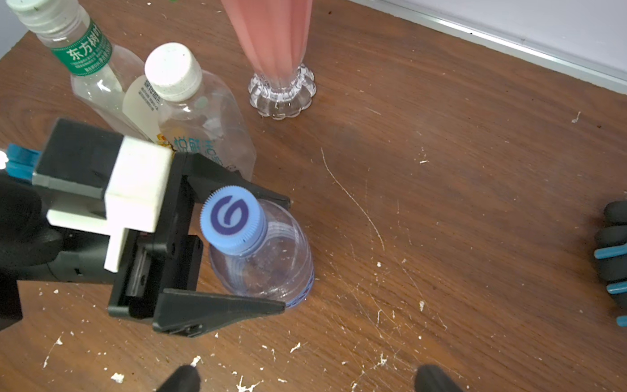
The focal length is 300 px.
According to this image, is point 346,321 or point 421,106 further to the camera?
point 421,106

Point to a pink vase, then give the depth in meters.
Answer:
(268, 9), 0.266 meters

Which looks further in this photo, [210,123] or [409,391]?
[409,391]

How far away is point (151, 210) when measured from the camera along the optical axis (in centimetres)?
13.6

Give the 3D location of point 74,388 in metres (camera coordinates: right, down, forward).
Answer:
(-0.251, 0.189, 0.290)

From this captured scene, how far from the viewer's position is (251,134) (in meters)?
0.413

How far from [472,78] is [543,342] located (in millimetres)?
324

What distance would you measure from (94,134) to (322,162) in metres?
0.289

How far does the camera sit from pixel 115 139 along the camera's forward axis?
0.440 feet

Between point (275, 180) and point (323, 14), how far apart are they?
0.941 ft

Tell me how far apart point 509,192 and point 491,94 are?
13.9 centimetres

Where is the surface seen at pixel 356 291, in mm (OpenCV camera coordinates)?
(47, 100, 334)

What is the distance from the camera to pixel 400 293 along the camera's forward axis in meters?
0.334

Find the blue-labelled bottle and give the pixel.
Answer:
[268, 260]

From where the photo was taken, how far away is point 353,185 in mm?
385

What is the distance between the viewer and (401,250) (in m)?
0.354

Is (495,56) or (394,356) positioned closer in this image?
(394,356)

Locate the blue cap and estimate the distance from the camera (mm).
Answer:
[232, 220], 167 mm

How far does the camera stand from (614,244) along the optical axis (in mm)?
331

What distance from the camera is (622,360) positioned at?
31.4cm
